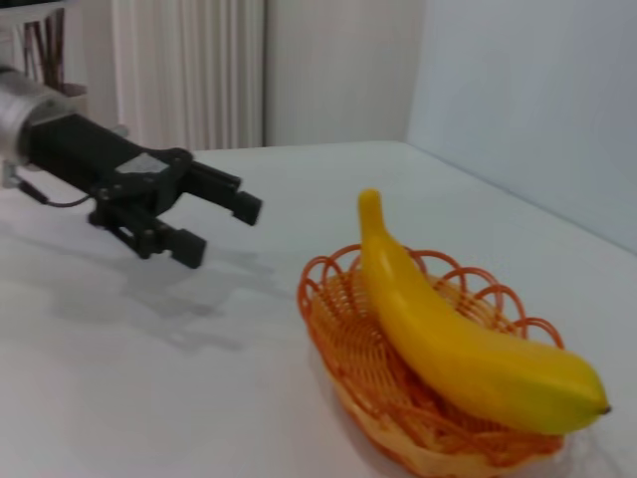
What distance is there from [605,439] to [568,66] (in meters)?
0.392

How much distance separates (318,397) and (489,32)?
514 mm

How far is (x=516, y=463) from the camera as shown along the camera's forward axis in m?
0.236

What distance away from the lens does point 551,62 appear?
0.595 metres

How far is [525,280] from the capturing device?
45.9 centimetres

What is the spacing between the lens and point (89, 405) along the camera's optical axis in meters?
0.296

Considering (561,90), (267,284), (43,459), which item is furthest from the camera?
(561,90)

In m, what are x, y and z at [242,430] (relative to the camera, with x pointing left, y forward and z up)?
(0.040, 0.289, -0.091)

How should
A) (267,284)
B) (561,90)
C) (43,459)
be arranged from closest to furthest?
(43,459) → (267,284) → (561,90)

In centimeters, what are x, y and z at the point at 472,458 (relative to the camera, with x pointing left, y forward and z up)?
(-5.6, 23.2, -8.3)

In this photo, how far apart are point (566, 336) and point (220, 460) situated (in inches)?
9.29

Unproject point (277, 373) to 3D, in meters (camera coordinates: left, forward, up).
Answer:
(0.026, 0.328, -0.073)

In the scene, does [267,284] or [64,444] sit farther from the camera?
[267,284]

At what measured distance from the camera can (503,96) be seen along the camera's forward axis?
2.169 feet

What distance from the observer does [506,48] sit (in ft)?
2.142

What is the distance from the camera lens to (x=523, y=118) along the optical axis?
2.084 feet

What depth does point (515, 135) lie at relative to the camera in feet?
2.122

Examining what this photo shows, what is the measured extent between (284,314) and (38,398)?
146mm

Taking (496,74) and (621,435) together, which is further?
(496,74)

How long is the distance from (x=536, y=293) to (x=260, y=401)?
0.769 ft

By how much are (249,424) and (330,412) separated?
1.60 inches

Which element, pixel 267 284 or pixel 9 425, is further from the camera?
pixel 267 284

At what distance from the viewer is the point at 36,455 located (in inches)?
10.46
